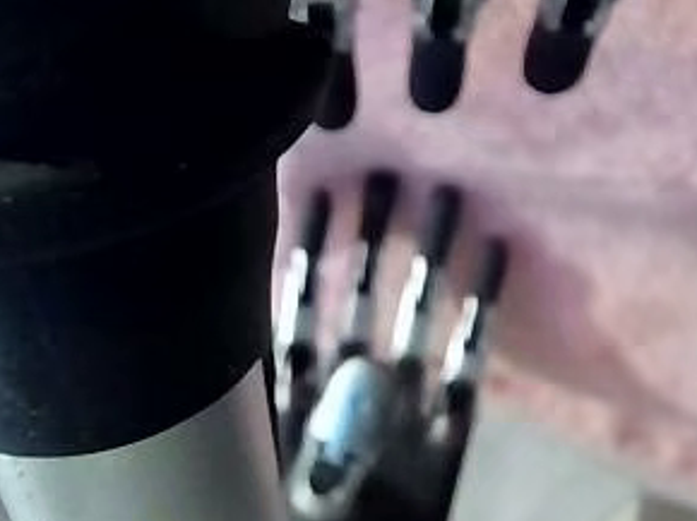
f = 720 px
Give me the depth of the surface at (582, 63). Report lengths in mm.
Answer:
166mm or so.
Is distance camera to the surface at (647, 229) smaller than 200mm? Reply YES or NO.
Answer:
NO
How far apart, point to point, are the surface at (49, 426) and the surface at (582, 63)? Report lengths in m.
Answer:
That's roughly 0.139m.
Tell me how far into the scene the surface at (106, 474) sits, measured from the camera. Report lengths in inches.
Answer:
The surface at (106, 474) sits about 3.2in away.
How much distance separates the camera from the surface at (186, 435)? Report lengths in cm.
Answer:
It's about 8.2cm away.
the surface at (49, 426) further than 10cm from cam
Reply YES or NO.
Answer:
NO
